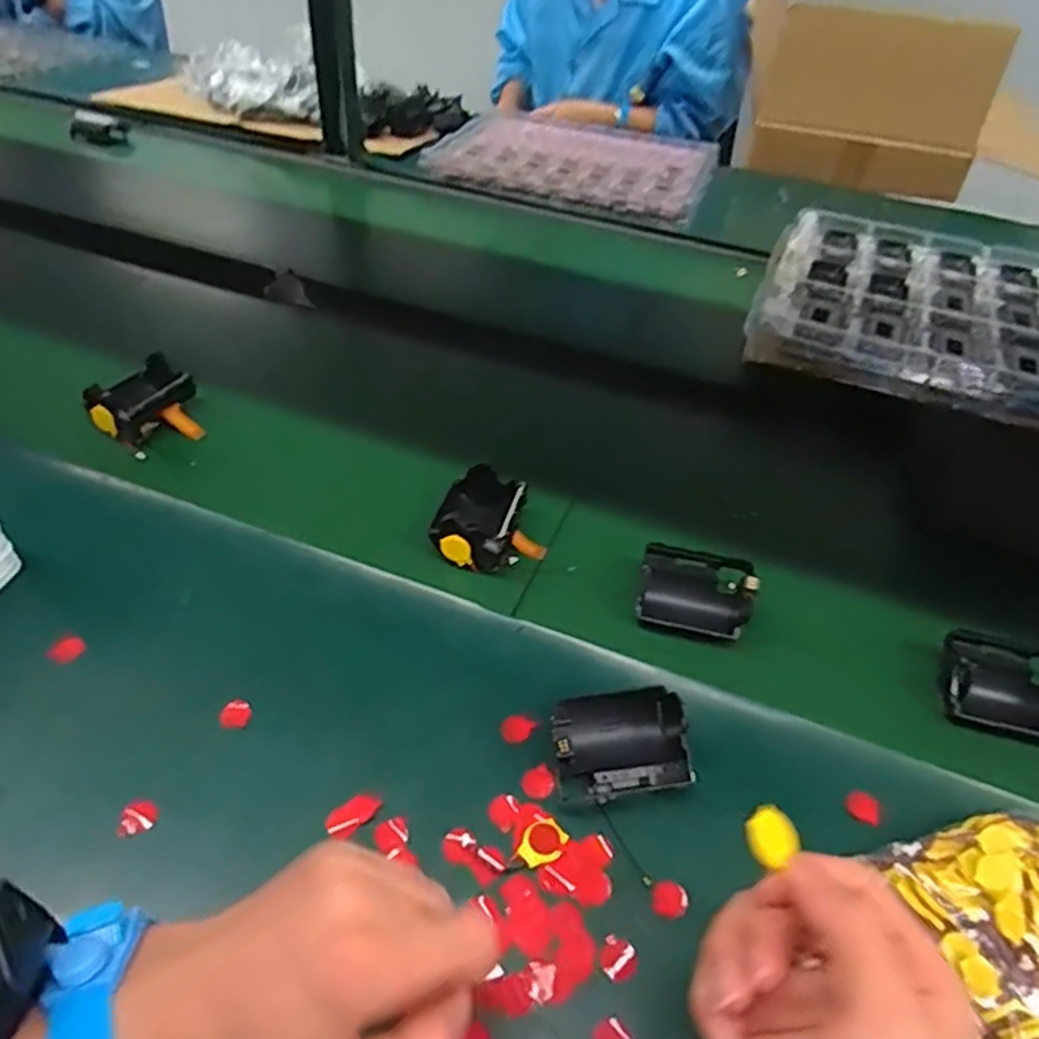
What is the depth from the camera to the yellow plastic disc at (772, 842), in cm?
28.3
